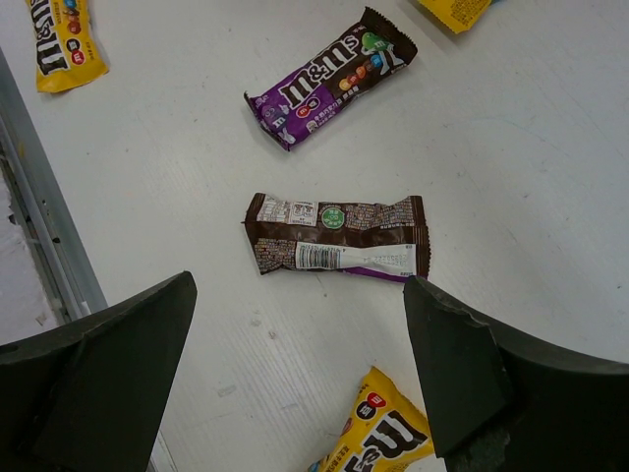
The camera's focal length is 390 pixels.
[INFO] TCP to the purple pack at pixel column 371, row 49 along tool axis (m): 0.211
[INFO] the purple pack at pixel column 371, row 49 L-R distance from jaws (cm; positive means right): 4.8
